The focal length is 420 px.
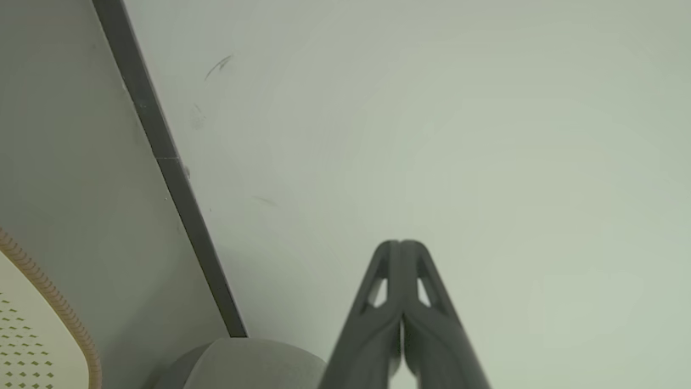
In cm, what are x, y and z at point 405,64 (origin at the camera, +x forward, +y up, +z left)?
(67.8, 21.4, -10.0)

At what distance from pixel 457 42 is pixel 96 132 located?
0.601m

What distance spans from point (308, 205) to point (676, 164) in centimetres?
69.6

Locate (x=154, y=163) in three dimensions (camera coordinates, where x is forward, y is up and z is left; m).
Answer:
(0.866, 0.059, 0.366)

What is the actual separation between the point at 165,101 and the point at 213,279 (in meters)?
0.417

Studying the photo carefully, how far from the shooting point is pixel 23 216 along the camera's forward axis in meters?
0.601

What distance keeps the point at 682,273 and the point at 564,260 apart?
0.254m

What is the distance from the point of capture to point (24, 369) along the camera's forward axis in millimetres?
465

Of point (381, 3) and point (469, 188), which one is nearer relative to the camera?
point (381, 3)

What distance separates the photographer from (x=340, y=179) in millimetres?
808

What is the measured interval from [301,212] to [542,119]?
1.620 feet

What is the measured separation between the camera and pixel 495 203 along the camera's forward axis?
772 millimetres

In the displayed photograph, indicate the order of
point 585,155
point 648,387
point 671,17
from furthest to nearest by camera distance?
1. point 648,387
2. point 585,155
3. point 671,17

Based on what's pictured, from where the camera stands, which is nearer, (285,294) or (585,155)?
(585,155)

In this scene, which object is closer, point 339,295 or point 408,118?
point 408,118

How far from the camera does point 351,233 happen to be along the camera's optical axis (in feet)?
2.851

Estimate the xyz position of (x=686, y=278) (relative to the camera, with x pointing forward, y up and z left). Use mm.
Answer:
(770, -179, -718)

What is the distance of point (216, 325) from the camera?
106.3 centimetres

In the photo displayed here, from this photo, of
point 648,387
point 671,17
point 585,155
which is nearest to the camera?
point 671,17

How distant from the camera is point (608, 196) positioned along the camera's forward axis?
71.7cm

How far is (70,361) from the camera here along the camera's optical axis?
1.528 ft

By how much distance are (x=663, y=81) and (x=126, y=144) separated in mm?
925

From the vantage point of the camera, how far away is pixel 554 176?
72.1cm
